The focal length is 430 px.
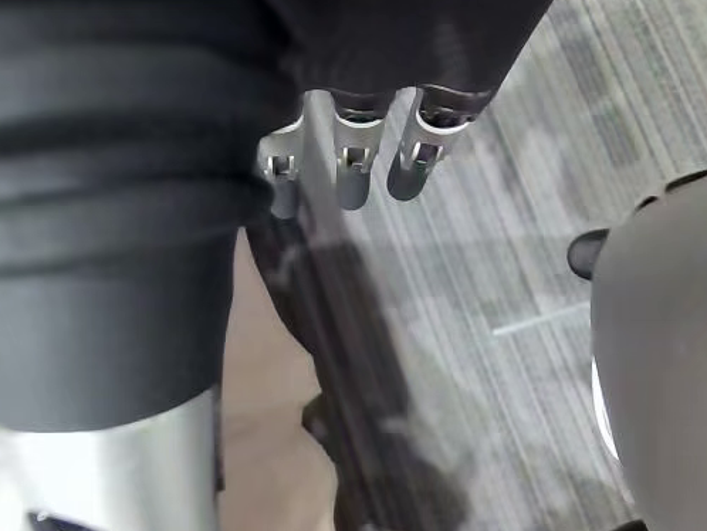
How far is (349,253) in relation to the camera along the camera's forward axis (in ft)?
2.060

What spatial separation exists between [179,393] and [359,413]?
56.9cm

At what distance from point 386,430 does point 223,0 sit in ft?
1.964

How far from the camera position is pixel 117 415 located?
0.056 meters

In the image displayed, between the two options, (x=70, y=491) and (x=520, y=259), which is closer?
(x=70, y=491)

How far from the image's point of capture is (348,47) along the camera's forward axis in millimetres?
91

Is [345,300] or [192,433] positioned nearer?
[192,433]

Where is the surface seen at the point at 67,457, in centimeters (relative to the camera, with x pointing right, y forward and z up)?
(-4.0, 5.5, -2.7)

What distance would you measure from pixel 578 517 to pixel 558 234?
1.137 ft

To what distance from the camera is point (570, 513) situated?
53.7 centimetres

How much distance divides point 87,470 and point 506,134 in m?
0.625

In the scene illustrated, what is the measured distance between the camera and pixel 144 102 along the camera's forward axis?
0.159 ft

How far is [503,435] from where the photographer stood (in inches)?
22.07

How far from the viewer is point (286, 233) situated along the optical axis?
2.146ft

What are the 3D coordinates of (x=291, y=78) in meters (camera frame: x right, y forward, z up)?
(-0.010, 0.067, 0.029)

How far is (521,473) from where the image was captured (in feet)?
1.810

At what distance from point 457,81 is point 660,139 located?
560 millimetres

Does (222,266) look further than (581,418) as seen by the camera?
No

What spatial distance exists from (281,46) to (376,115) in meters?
0.097

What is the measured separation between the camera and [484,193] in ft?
1.958

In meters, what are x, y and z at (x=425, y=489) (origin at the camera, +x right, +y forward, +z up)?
(0.095, 0.569, -0.299)
